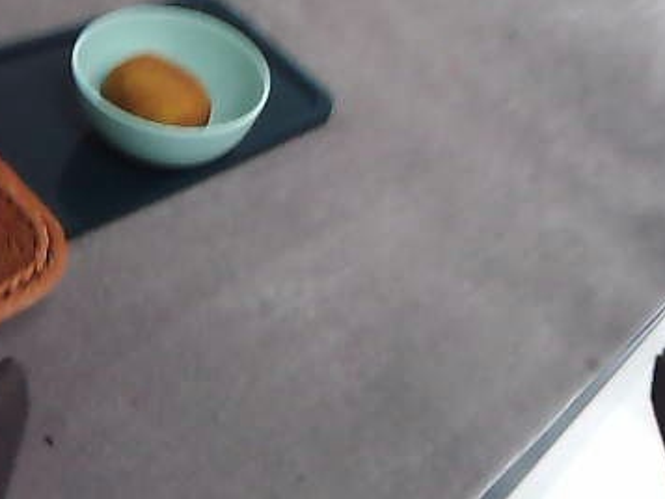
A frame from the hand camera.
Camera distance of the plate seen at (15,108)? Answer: Approx. 54cm
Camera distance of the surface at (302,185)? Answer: Approx. 57cm
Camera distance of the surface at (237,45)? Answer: Approx. 56cm
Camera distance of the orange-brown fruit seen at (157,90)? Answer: Approx. 52cm
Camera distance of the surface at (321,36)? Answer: Approx. 68cm
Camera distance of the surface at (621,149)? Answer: Approx. 69cm
